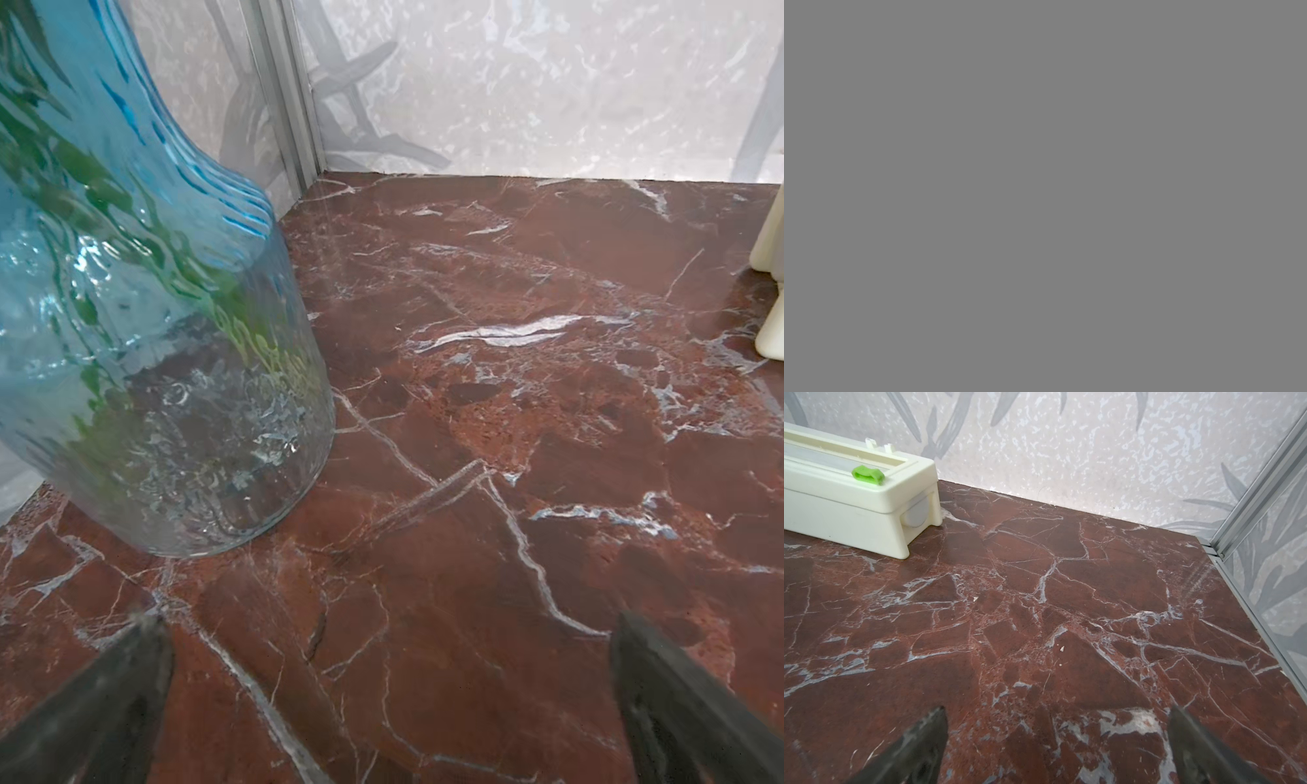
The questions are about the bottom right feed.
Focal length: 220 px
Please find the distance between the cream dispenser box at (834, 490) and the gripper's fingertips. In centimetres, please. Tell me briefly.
I estimate 26.3 centimetres.
